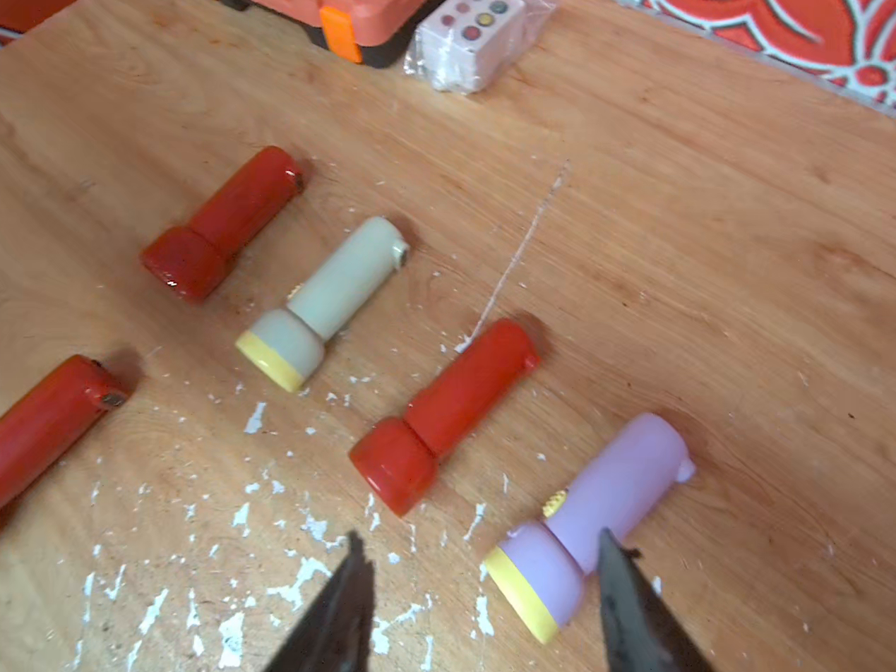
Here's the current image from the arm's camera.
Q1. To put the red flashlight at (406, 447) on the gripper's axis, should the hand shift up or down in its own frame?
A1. To aim directly at the red flashlight at (406, 447), the end effector must shift, in its own frame, down.

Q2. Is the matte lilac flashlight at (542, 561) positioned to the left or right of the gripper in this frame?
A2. Should be right.

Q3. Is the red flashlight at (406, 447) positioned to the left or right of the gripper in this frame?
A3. Should be left.

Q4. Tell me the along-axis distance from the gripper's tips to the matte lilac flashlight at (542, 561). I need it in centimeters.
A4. Roughly 9.1 centimeters ahead of the tips.

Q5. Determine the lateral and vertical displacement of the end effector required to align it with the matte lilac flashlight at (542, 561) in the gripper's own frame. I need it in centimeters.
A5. Go 2.7 centimeters to the right and 11.8 centimeters down.

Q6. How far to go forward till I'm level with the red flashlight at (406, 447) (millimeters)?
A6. 136 millimeters ahead.

